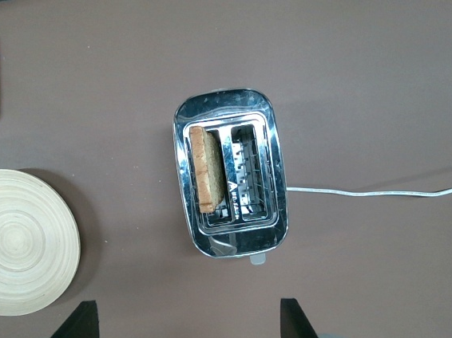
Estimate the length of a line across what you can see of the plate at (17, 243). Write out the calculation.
True size ≈ 29.7 cm
Edge pixels: (16, 170), (16, 315)
Apparent size = 315 - 170 = 145 px
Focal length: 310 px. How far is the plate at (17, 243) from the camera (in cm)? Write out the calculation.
Distance from the camera = focal length × true size / apparent size = 310 × 29.7 / 145 = 63.5 cm
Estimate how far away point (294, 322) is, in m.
0.124
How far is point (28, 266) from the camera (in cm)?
64.0
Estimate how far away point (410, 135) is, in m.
0.615
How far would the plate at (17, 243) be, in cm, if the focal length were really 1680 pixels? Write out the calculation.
Distance from the camera = focal length × true size / apparent size = 1680 × 29.7 / 145 = 344.1 cm
